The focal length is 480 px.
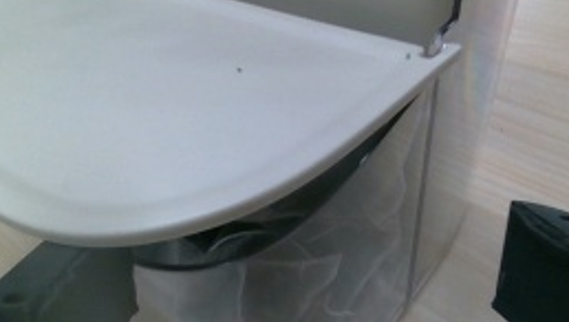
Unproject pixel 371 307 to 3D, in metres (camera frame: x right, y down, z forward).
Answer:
(0.028, 0.048, 0.154)

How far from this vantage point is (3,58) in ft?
0.447

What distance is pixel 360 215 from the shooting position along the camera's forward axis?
0.120 meters

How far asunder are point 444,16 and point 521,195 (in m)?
0.151

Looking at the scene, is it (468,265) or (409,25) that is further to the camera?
(468,265)

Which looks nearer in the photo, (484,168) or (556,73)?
(484,168)

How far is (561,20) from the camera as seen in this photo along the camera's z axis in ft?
1.062

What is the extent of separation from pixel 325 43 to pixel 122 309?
71 millimetres

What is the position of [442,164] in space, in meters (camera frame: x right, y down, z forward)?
(0.048, 0.001, 0.148)

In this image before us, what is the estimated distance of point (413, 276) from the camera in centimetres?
17.8

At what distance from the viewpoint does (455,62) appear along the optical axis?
0.392ft

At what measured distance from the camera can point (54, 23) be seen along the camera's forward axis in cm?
14.1

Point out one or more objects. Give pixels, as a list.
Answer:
- white lid [140, 100]
- clear container [338, 298]

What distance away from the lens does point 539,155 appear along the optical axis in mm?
245

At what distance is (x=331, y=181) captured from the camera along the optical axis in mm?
113

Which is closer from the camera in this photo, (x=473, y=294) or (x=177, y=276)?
(x=177, y=276)

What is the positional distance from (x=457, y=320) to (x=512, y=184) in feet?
0.266

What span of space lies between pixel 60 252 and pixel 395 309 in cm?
13.8
